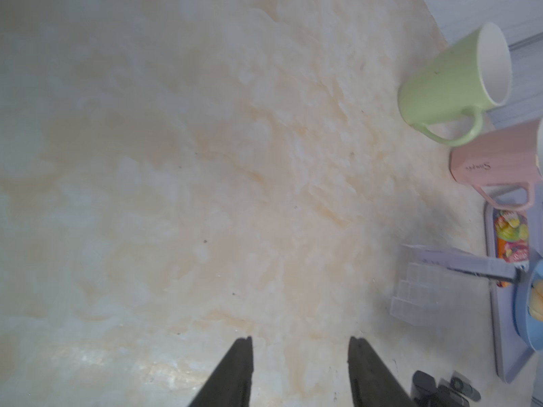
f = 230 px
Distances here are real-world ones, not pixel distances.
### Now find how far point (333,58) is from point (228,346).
Close to 30.9 cm.

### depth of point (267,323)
Maybe 22.3 cm.

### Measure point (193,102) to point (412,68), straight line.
32.2 cm or so.

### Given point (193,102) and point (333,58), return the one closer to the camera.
Should be point (193,102).

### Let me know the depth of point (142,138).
19.1 cm.

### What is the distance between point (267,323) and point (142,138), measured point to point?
18.8 cm or so.

